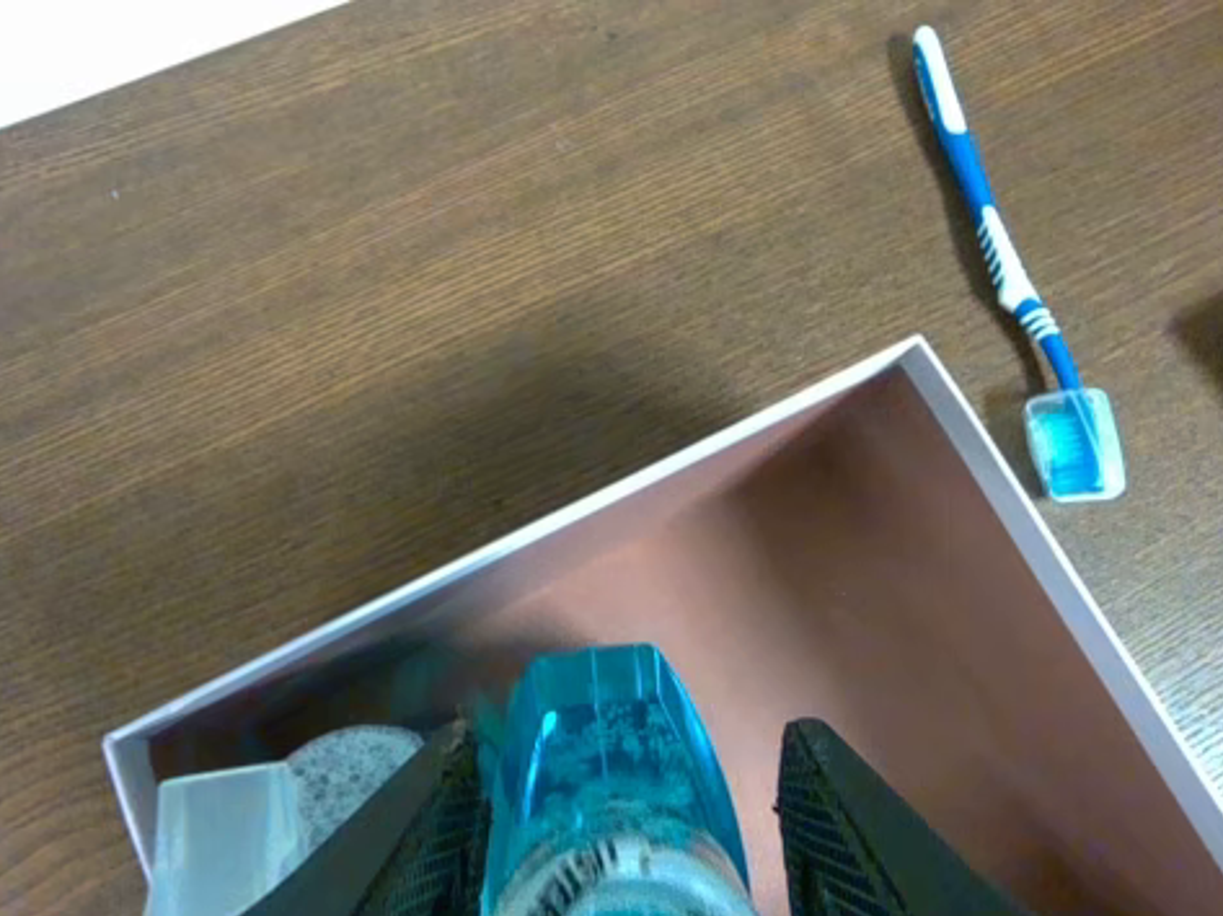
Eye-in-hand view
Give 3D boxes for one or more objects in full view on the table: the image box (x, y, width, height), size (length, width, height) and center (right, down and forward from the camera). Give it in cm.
blue toothbrush: [913, 26, 212, 476], [18.1, 2.6, 1.7], [13.6, -7.2, 29.2] cm

